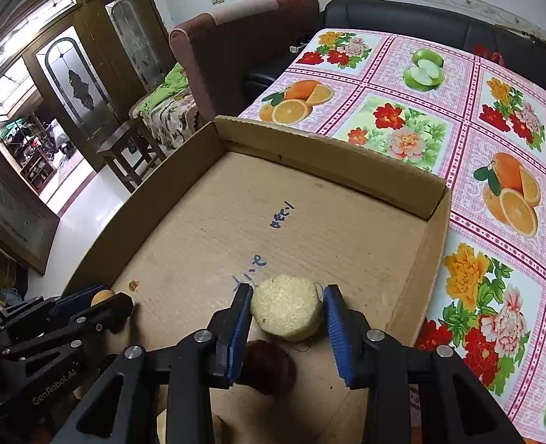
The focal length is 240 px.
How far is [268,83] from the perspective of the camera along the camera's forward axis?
0.991 m

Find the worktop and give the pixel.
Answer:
(494,137)

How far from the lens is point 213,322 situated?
9.0cm

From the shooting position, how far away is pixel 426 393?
5.2 centimetres

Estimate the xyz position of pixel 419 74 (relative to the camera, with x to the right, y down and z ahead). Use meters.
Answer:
(0.168, -0.176, 0.202)

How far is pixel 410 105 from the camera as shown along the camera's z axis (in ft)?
0.651

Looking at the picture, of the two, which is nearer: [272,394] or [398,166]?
[272,394]

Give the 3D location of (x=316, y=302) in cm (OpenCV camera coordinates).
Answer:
(2.0, 3.8, 10.7)

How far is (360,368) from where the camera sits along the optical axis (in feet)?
0.209

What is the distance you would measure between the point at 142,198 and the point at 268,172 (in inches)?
4.35

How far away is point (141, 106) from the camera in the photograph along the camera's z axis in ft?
5.730

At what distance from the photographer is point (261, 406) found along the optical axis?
10.2 cm

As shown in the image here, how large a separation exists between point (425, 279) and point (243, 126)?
0.175 metres

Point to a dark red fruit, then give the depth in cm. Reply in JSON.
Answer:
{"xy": [271, 366], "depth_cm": 9.8}

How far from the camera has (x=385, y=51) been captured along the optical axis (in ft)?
0.745

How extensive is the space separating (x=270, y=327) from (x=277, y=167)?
5.30 inches

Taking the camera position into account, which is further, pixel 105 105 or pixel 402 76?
pixel 105 105

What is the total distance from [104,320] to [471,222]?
267 mm

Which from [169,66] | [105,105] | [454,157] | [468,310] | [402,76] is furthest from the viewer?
[169,66]
